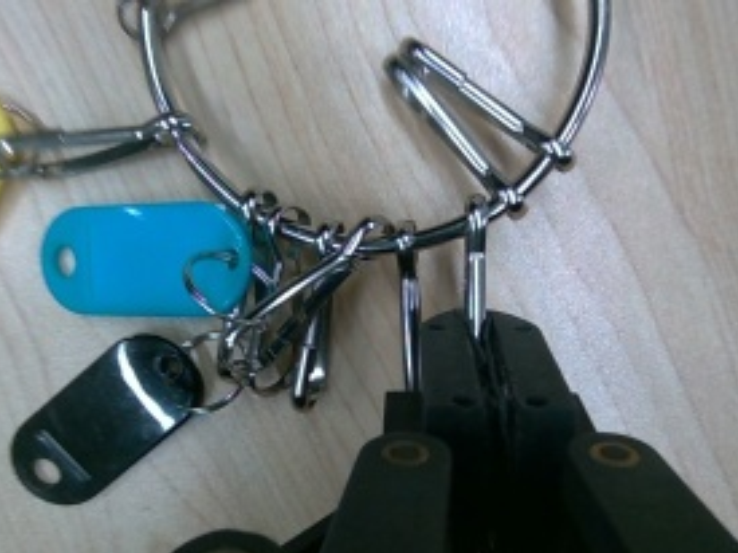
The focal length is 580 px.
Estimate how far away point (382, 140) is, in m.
0.116
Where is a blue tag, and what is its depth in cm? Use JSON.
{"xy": [116, 248], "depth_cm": 11.3}
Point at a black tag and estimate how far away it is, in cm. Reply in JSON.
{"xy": [124, 404], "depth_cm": 12.0}
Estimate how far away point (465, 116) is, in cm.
11.6
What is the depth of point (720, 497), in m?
0.128
